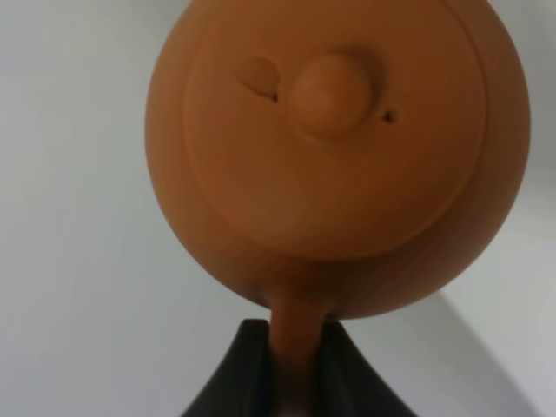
Which is nearer to the camera, would you say: pixel (x=69, y=190) or pixel (x=243, y=347)? -> pixel (x=243, y=347)
Which is nearer to the camera, would you say: pixel (x=334, y=325) or pixel (x=69, y=182)? -> pixel (x=334, y=325)
How far back from the lens is pixel (x=115, y=199), in centimetres? Leave out the unit. -> 40.6
Range to pixel (x=478, y=404), in centimetres? Leave out the unit. -> 35.8
depth of pixel (x=4, y=75)
I need it in centimetres. Leave out the unit. -> 38.5
what is distance between pixel (x=115, y=199) and pixel (x=334, y=325)
I need it in centimetres. Leave out the unit. -> 32.6
Please give distance of pixel (x=243, y=347) from pixel (x=478, y=404). I need it in centimetres. Leave out the unit. -> 30.8
How far is pixel (x=69, y=182) to pixel (x=4, y=75), in centimetres? Leave out the unit. -> 8.9
